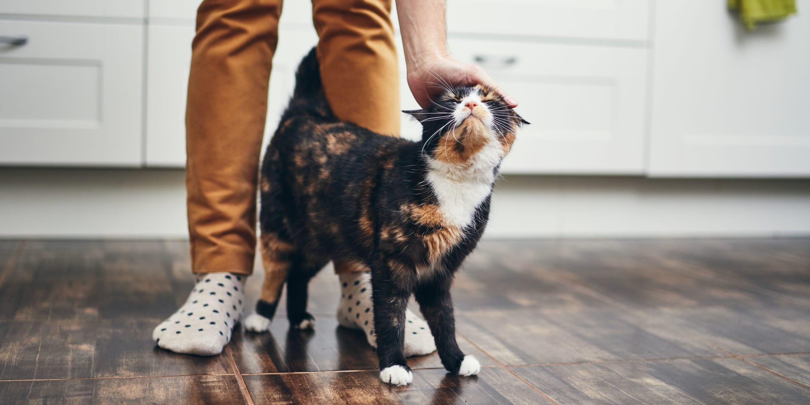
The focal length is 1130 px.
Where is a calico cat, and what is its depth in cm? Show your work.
Pixel: (380, 207)
Edge pixels: (308, 326), (456, 88)
Apparent span = sqrt((456 - 308)^2 + (326 - 88)^2) = 280 px
Actual span ≈ 34.0 cm
Depth = focal length * actual span / apparent span = 1130 * 34.0 / 280 = 137.2 cm
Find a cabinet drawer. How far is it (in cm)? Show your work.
Pixel: (568, 104)
Edge pixels: (452, 41), (643, 143)
Apparent span = sqrt((643 - 452)^2 + (143 - 41)^2) = 217 px
Actual span ≈ 48.1 cm
Depth = focal length * actual span / apparent span = 1130 * 48.1 / 217 = 250.5 cm
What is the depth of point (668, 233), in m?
2.672
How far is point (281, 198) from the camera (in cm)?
154.3
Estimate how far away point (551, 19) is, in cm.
248.5
